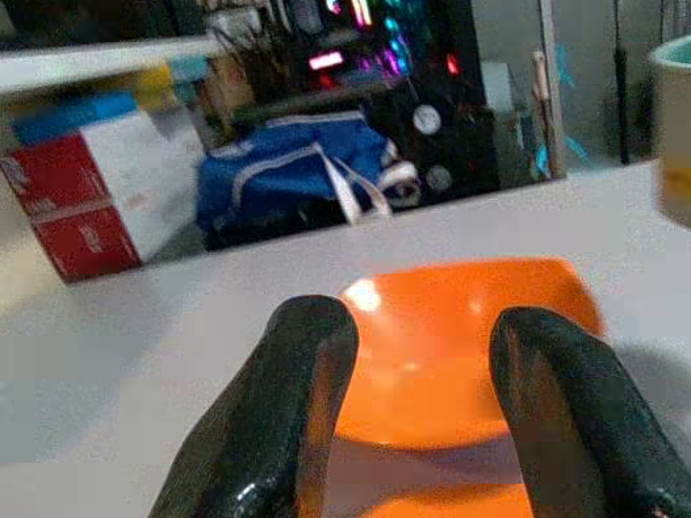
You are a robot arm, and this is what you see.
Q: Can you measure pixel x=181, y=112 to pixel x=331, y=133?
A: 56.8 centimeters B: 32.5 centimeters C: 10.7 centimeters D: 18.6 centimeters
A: B
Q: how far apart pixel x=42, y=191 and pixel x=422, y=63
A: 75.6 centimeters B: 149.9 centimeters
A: A
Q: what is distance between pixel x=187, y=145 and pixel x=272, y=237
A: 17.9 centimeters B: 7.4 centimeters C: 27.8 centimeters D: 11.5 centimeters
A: C
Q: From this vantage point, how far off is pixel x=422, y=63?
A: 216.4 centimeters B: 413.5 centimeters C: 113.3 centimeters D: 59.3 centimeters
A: C
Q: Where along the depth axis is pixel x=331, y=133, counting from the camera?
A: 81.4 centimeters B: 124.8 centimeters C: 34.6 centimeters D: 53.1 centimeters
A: A
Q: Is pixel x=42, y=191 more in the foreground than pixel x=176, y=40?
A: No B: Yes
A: B
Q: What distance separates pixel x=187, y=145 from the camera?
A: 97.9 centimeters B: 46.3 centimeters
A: A
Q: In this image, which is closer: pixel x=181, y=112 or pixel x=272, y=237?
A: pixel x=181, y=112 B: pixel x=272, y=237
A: B
